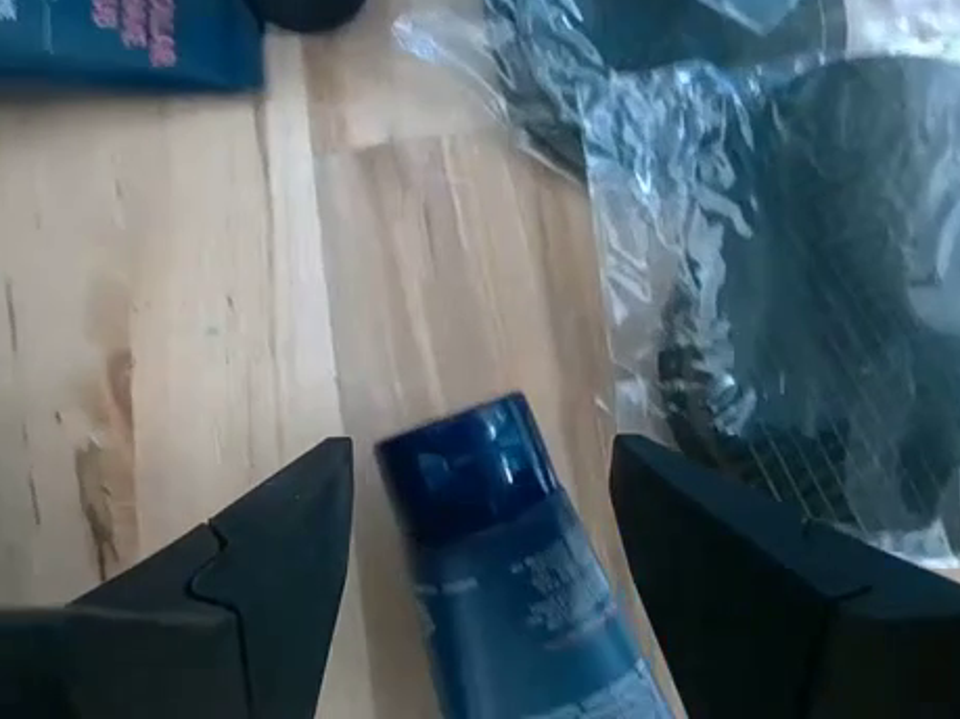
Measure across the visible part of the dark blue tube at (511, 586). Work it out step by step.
Real span ~ 3.0 cm
Endpoints: (425, 626), (592, 549)
Span in pixels = sqrt((592 - 425)**2 + (626 - 549)**2) = 184 px
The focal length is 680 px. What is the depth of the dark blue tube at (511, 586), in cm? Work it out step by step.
Depth = focal length * real span / span in pixels = 680 * 3.0 / 184 = 11.1 cm
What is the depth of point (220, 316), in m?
0.144
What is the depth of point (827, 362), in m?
0.122
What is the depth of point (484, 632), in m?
0.105
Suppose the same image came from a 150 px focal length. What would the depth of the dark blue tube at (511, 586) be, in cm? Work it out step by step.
Depth = focal length * real span / span in pixels = 150 * 3.0 / 184 = 2.4 cm
